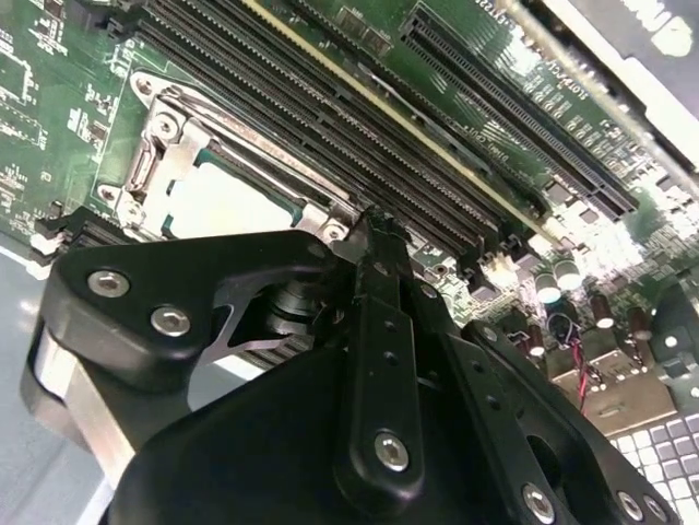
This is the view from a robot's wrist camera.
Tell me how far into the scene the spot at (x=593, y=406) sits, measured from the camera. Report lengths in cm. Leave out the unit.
17.8
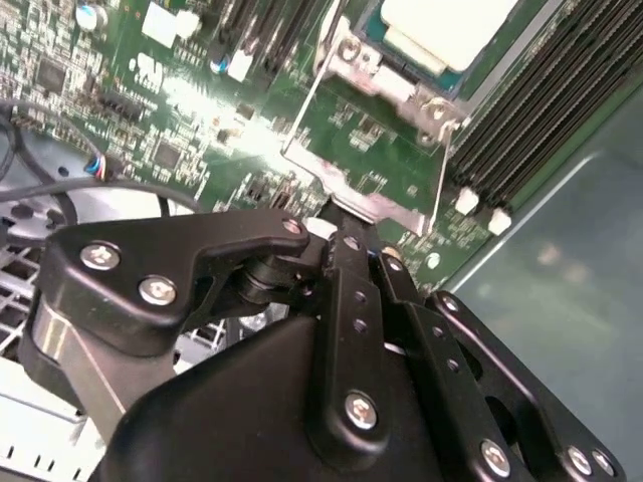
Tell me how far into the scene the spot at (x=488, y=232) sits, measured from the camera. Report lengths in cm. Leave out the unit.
20.8
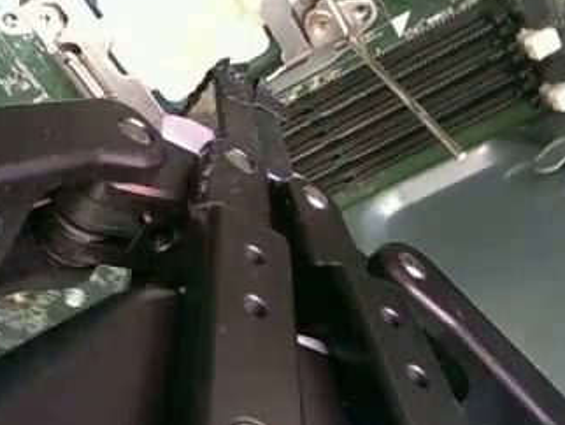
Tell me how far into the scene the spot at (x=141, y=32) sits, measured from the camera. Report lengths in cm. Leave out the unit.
20.4
